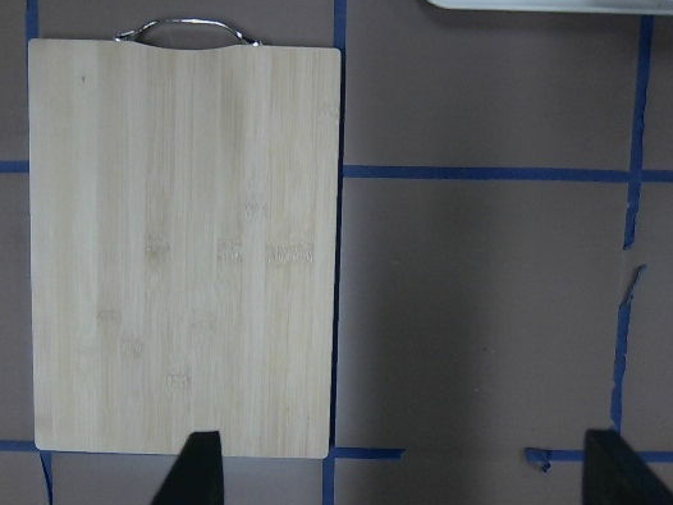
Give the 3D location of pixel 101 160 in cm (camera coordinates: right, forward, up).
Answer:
(-17.8, 45.3, 7.0)

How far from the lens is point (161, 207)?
459mm

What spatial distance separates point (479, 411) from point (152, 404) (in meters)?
0.270

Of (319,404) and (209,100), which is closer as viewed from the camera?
(209,100)

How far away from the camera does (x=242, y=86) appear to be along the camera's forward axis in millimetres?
442

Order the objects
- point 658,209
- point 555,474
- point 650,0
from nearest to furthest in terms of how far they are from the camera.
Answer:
point 650,0, point 658,209, point 555,474

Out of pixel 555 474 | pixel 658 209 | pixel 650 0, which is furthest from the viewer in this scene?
pixel 555 474

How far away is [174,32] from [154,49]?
0.072 feet

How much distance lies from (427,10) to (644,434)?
1.302ft

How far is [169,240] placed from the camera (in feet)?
1.522

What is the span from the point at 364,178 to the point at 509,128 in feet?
0.399

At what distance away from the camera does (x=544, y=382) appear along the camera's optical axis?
0.498 meters

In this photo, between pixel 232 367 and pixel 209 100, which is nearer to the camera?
pixel 209 100

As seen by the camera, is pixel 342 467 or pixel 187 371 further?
pixel 342 467

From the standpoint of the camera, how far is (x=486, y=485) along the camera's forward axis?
51.5cm

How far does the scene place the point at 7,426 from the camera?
1.675ft

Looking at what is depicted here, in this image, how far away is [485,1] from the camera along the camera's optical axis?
44.1 cm

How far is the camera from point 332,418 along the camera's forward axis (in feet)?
1.655

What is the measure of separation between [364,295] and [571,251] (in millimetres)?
173

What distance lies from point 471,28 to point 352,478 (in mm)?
384

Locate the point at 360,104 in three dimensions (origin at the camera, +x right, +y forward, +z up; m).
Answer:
(0.018, 0.459, 0.116)

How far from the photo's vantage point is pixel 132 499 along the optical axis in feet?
1.706

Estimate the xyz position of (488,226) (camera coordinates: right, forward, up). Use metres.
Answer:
(0.123, 0.475, 0.021)
